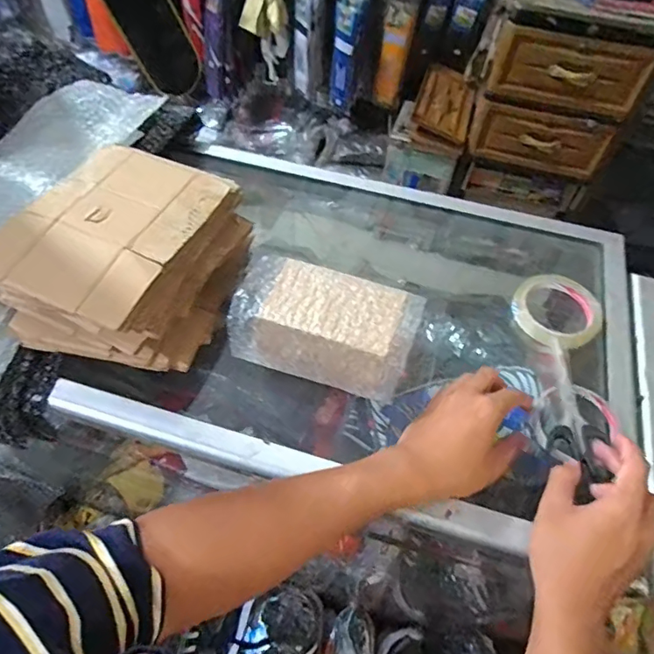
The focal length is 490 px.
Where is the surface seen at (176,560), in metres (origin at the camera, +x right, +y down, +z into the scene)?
(-0.109, 0.168, 0.352)

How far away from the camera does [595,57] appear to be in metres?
1.305

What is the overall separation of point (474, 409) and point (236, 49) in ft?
5.938

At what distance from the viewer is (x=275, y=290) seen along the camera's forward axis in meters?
0.480

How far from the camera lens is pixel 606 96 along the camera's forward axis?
1370mm

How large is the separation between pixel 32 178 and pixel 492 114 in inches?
52.63

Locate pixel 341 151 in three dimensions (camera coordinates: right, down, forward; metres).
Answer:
(0.055, -0.690, 1.913)

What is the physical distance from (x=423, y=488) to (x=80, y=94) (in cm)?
66.9

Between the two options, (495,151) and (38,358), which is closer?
(38,358)

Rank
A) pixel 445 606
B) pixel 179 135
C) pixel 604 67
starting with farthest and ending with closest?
pixel 604 67 > pixel 445 606 > pixel 179 135

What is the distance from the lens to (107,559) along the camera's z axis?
323 mm

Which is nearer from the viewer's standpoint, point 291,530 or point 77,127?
point 291,530

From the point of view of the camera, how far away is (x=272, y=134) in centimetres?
201.8

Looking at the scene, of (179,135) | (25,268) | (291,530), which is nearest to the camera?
(291,530)

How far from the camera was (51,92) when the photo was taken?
2.189 feet

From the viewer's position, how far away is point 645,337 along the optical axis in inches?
23.05

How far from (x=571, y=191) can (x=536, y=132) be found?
294 millimetres

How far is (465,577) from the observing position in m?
1.033

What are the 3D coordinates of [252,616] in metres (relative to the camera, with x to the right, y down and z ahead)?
(-0.158, 0.614, 1.037)

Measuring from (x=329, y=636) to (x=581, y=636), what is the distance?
32.62 inches

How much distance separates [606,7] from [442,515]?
57.08 inches

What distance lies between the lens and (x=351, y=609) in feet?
3.462

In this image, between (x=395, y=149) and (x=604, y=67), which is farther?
(x=395, y=149)
